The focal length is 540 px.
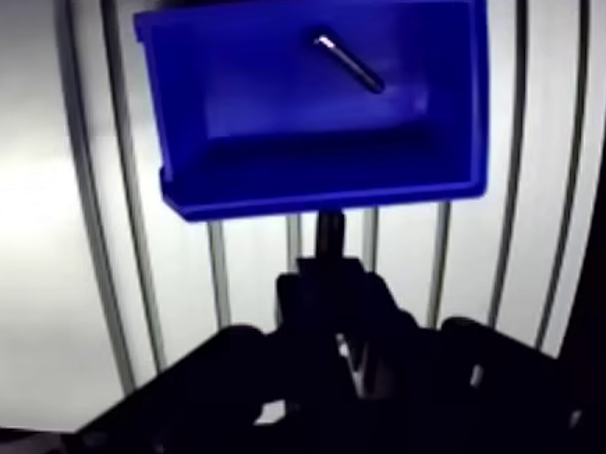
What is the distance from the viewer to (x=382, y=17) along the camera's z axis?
0.290 m

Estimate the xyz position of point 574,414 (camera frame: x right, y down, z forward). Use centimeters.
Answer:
(6.2, 4.1, 10.4)

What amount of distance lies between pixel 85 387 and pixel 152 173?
7.01 inches

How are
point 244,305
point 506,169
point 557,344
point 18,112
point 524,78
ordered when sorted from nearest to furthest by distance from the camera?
point 18,112 < point 524,78 < point 506,169 < point 244,305 < point 557,344

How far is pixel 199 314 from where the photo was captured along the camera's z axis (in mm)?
359

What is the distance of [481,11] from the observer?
0.741 ft

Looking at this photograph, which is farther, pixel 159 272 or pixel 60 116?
pixel 159 272

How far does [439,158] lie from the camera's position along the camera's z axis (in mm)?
290

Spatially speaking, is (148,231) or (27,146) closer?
(27,146)

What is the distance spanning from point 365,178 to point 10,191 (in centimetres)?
21.8

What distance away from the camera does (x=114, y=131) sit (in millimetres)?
304

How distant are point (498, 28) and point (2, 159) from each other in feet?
1.045

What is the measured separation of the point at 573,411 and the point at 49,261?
1.041ft

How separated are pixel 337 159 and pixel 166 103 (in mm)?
99

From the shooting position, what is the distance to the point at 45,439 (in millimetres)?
394

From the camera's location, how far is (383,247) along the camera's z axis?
1.147 feet

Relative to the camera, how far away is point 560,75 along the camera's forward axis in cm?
31.4

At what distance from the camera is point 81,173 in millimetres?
308

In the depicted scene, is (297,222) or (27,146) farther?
(297,222)

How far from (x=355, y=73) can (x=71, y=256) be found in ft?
0.694

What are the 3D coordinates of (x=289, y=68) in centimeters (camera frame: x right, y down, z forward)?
(-0.7, -9.0, 29.6)

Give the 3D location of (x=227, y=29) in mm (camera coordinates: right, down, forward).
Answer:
(-40, -111, 284)

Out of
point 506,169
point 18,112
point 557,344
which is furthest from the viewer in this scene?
point 557,344
